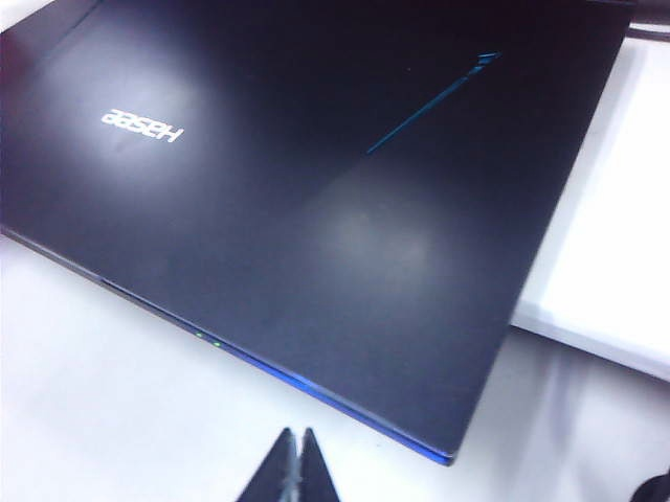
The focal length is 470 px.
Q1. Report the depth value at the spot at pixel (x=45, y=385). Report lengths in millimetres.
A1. 231 mm

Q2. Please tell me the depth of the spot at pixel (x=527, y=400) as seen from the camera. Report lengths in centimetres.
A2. 19.6 cm

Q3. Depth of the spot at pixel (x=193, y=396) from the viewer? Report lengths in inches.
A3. 8.5 in

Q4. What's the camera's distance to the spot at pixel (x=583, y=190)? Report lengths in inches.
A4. 7.5 in

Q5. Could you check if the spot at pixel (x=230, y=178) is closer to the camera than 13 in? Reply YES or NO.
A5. YES

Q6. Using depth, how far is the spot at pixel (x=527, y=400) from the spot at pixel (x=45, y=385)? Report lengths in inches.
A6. 8.7 in

